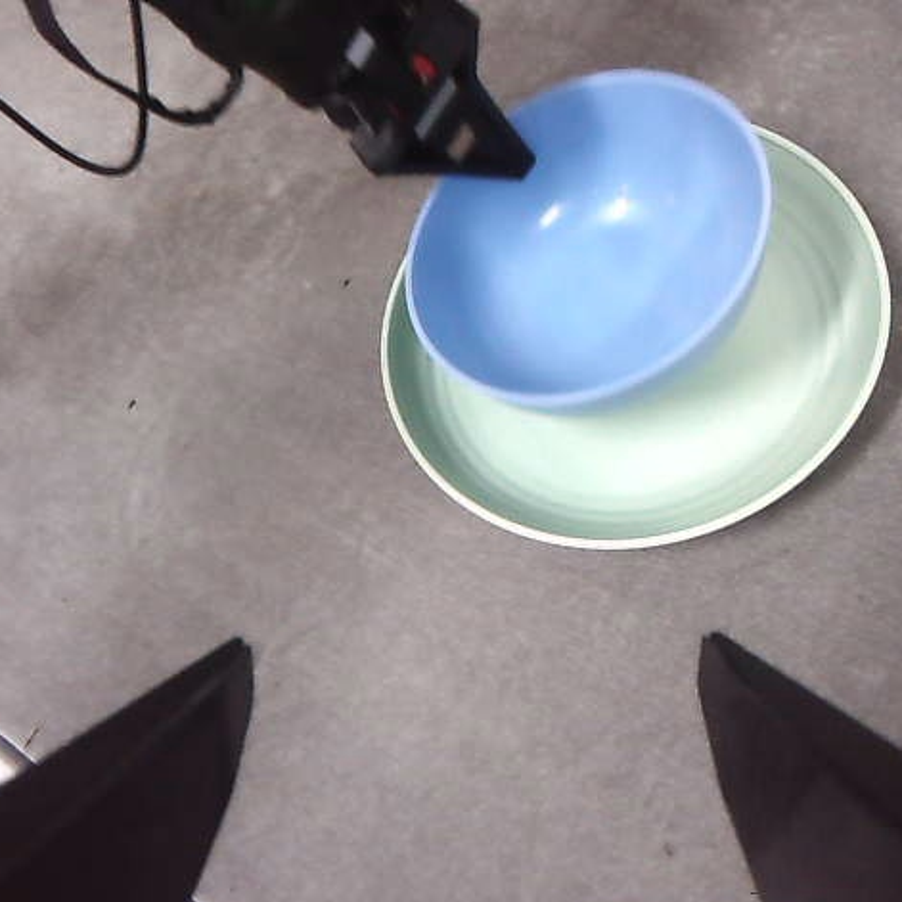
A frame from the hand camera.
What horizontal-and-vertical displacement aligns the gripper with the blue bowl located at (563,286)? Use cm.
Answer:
It needs 3.8 cm right and 0.7 cm up.
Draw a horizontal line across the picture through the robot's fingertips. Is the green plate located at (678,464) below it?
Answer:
No.
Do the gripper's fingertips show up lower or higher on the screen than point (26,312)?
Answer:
In the photo, the gripper's fingertips appear lower than point (26,312).
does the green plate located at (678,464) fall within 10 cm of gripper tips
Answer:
no
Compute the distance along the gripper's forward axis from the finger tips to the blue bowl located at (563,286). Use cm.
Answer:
Still 26.5 cm.
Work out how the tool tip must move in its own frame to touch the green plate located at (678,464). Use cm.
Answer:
Move the gripper 7.9 cm right, 5.3 cm down and 20.9 cm forward.
